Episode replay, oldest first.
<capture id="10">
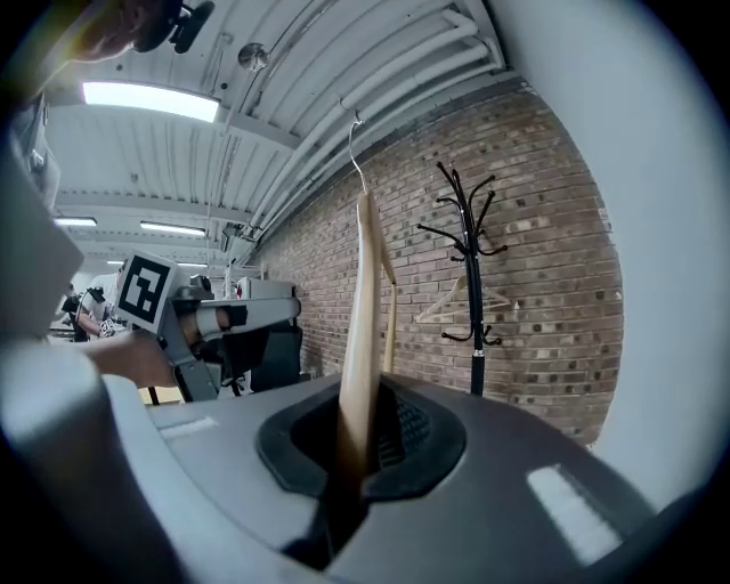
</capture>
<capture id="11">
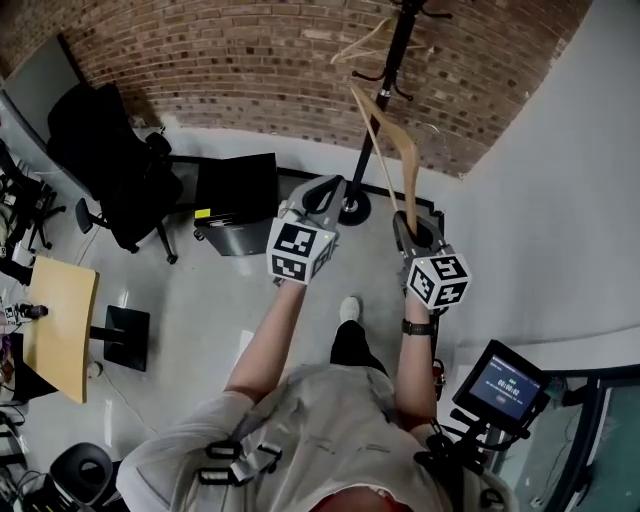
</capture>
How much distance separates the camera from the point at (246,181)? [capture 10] 1.86 meters
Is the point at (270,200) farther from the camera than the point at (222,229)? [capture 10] no
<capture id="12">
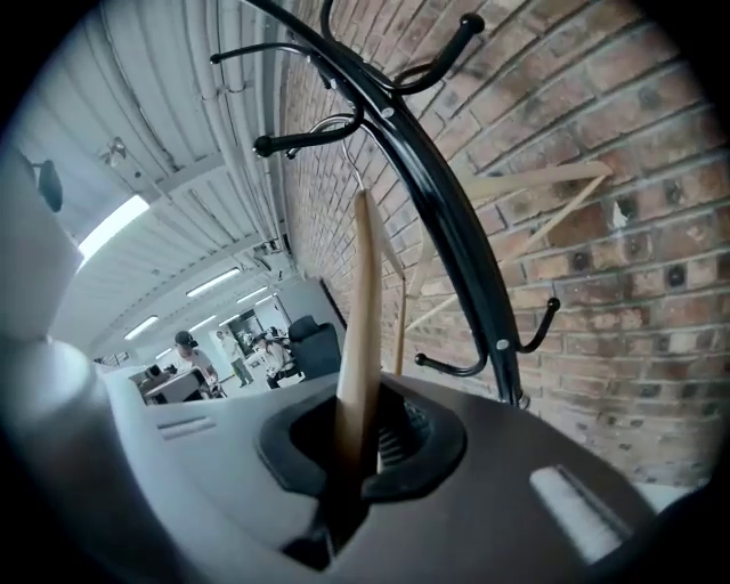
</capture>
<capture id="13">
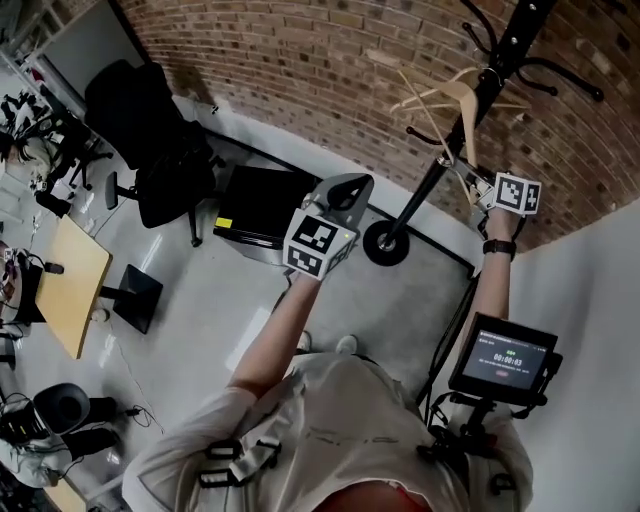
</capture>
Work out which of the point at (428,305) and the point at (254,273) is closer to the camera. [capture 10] the point at (428,305)
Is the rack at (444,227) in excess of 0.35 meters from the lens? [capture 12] no
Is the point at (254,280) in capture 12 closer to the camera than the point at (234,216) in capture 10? no
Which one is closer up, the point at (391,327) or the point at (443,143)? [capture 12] the point at (443,143)
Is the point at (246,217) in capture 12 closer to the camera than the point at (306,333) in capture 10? no
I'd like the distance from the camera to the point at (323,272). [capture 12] 1.75 meters
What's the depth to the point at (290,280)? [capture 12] 3.54 meters
